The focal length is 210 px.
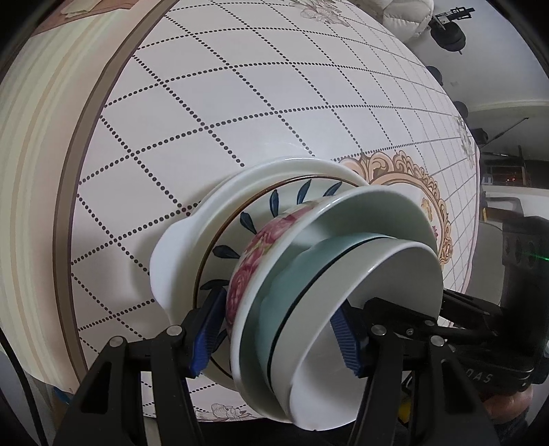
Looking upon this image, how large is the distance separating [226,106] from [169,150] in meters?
0.06

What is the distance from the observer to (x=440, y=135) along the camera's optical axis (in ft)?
0.86

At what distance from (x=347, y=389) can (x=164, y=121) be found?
0.23m

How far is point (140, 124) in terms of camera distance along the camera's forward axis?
0.391 feet

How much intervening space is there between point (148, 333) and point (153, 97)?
0.634 ft

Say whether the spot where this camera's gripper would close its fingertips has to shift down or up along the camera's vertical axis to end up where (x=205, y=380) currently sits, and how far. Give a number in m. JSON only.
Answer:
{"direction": "down", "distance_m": 0.109}

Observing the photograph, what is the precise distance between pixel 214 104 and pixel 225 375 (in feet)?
0.68

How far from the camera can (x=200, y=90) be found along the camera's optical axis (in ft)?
0.43

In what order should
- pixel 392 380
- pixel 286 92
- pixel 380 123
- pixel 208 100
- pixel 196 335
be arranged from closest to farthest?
pixel 392 380 → pixel 196 335 → pixel 208 100 → pixel 286 92 → pixel 380 123

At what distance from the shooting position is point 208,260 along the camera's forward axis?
11.3 centimetres

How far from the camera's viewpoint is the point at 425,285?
103 millimetres

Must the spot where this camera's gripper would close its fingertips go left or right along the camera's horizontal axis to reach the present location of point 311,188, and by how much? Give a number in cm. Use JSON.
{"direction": "right", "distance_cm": 2.4}

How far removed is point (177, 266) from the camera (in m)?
0.10

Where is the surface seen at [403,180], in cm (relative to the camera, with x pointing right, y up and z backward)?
(15.9, 6.6, -22.1)

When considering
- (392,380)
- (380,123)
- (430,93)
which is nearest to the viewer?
(392,380)

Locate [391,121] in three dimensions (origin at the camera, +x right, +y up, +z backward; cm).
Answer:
(14.4, 14.0, -20.6)

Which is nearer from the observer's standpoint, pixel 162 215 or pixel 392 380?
pixel 392 380

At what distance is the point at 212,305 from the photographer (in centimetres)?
9.4

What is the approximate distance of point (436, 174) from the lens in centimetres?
25.8

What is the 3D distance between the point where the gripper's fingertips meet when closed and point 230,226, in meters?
0.05

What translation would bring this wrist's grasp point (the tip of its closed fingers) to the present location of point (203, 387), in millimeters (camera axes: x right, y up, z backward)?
(-72, -121, -33)

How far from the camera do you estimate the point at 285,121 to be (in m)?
0.16

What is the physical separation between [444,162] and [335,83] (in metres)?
0.26

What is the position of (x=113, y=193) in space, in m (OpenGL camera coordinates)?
(-0.120, 0.030, -0.120)

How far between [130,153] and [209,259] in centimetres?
10.2

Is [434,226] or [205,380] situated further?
[434,226]
